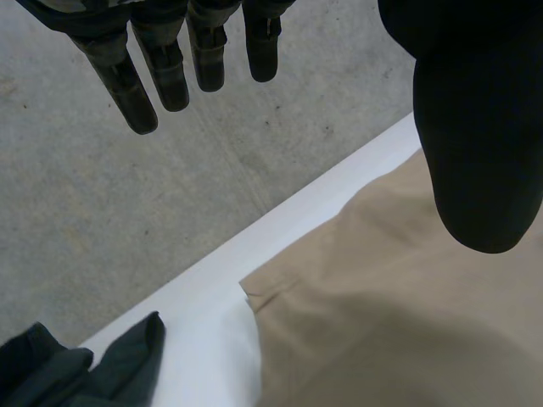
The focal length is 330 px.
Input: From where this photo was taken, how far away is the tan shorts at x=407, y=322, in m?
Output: Around 0.207 m
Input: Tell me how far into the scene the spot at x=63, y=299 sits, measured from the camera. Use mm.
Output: Around 561 mm
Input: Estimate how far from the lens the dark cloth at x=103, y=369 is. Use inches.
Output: Around 13.0 in
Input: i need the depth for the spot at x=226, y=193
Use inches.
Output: Around 25.4 in
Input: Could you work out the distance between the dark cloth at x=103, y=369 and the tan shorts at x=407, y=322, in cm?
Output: Around 29.5 cm
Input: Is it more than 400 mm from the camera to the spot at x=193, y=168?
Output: Yep
